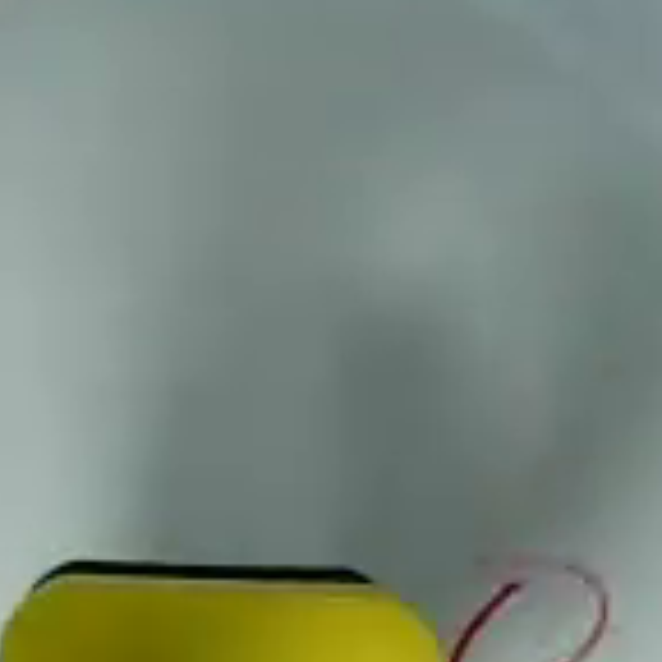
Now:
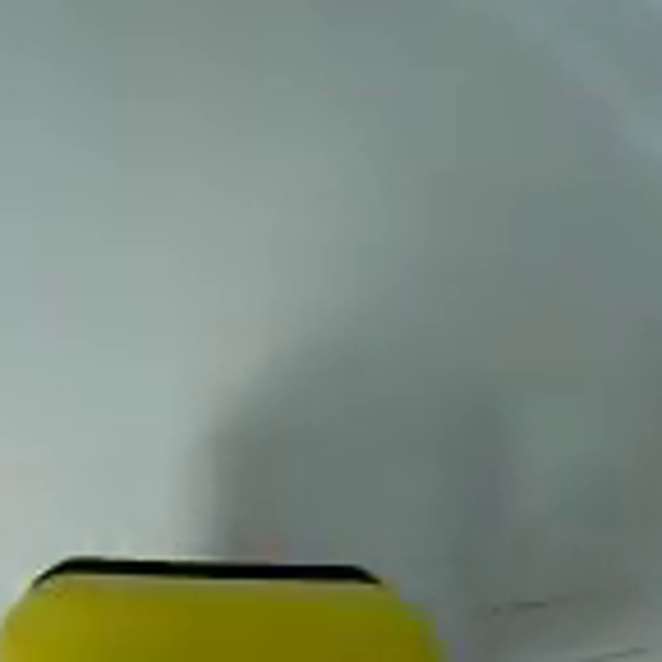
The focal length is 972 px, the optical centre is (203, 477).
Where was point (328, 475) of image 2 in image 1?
[274, 490]
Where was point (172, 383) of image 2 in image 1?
[92, 440]
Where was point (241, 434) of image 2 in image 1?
[176, 472]
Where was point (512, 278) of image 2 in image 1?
[412, 237]
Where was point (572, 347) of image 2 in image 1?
[490, 292]
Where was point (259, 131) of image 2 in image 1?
[113, 151]
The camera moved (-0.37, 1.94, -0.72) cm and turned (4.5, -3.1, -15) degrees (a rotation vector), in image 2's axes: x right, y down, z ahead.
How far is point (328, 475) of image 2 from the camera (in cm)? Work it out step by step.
In image 1: (274, 490)
Lens distortion: small
With the camera's turn undone = (274, 490) rotated by (-4.5, 3.1, 15) degrees = (311, 591)
Disparity in y = 591 - 475 = 116 px
Pixels from centre = 591 - 477 = 114 px
Depth = (focal length · move down - pixels from centre · move ahead) / disparity = (972 · 1.94 - 114 · (-0.72)) / 116 = (1885.68 - (-82.08)) / 116 = 1967.76 / 116 = 17.0 cm
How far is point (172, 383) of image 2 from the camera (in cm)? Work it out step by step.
In image 1: (92, 440)
Lens distortion: small
With the camera's turn undone = (92, 440) rotated by (-4.5, 3.1, 15) degrees = (148, 495)
Disparity in y = 495 - 383 = 112 px
Pixels from centre = 495 - 477 = 18 px
Depth = (focal length · move down - pixels from centre · move ahead) / disparity = (972 · 1.94 - 18 · (-0.72)) / 112 = (1885.68 - (-12.96)) / 112 = 1898.64 / 112 = 17.0 cm
